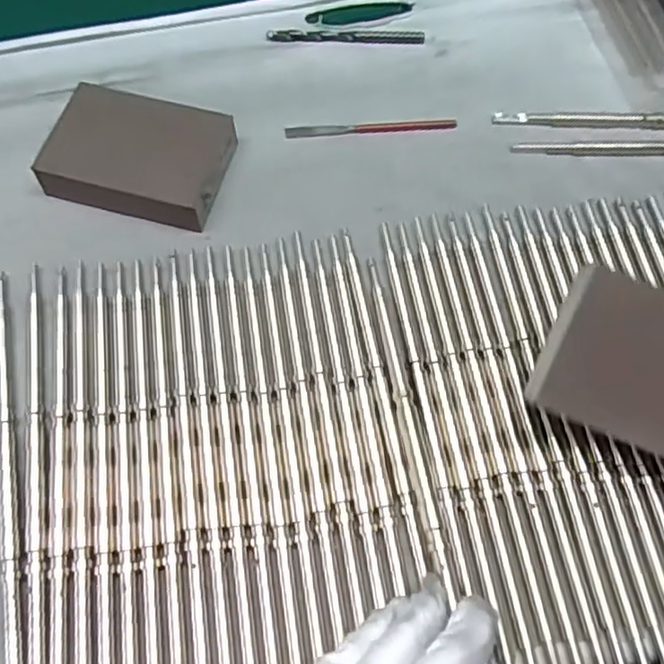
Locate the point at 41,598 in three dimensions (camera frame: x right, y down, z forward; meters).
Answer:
(-0.127, 0.117, 0.284)

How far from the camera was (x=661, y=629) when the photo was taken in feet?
0.950

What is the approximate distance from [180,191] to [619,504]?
0.918 ft

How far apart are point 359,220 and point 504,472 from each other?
16.3 cm

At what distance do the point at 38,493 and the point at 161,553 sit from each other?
0.066 metres

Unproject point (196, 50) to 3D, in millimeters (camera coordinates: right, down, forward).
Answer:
(-92, -190, 436)

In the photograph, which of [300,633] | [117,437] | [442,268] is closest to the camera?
[300,633]

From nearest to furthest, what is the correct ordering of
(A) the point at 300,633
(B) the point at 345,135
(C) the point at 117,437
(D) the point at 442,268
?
(A) the point at 300,633 → (C) the point at 117,437 → (D) the point at 442,268 → (B) the point at 345,135

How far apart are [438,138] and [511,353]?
15.0 centimetres

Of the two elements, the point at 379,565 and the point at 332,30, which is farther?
the point at 332,30

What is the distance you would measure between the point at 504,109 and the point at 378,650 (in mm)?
326

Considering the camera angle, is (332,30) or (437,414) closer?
(437,414)

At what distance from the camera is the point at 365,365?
337 millimetres

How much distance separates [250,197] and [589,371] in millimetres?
213

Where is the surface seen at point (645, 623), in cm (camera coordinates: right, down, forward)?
(14.0, 13.0, 29.0)

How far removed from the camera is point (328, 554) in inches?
11.73

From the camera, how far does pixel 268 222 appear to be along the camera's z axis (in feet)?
1.236

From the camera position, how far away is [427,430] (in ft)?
1.064

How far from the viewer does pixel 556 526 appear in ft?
1.007

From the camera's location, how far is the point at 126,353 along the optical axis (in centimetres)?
33.7

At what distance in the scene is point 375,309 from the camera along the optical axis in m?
0.352

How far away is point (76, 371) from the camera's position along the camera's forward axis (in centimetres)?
33.2
